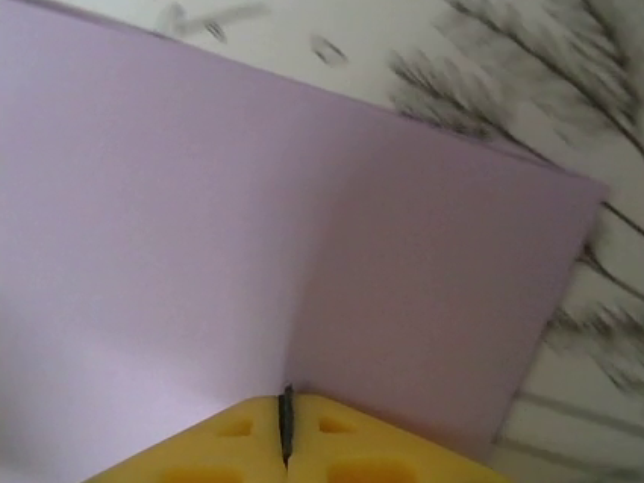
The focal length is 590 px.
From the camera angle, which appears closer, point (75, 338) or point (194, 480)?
point (194, 480)

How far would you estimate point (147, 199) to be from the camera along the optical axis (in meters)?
0.096

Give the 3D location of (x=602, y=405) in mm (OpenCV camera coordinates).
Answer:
(34, 20, 75)

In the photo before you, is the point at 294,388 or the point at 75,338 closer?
the point at 294,388

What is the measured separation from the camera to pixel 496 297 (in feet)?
0.249

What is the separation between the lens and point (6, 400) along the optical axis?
0.135 meters

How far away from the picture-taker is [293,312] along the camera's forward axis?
9.0 cm

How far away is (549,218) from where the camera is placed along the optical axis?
70 millimetres

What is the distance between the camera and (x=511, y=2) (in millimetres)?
64

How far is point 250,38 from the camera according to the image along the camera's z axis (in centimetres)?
7.9

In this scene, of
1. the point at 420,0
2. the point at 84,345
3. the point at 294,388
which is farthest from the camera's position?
the point at 84,345

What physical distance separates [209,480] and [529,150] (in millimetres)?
54

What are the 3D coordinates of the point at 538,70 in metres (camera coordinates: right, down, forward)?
(0.024, -0.019, 0.066)

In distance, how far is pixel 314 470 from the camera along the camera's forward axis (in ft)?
0.228

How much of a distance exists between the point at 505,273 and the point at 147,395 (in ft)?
0.233

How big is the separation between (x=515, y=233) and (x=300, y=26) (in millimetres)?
37

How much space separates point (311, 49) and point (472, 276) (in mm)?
36

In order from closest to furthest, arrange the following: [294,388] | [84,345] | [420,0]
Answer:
[420,0] < [294,388] < [84,345]

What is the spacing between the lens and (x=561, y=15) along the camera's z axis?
0.206ft

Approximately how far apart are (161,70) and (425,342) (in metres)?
0.055

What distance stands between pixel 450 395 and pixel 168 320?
0.049 m

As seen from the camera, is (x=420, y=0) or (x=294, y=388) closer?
(x=420, y=0)

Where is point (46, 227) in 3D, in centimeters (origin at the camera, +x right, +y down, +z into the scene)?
(-5.3, -0.3, 11.0)
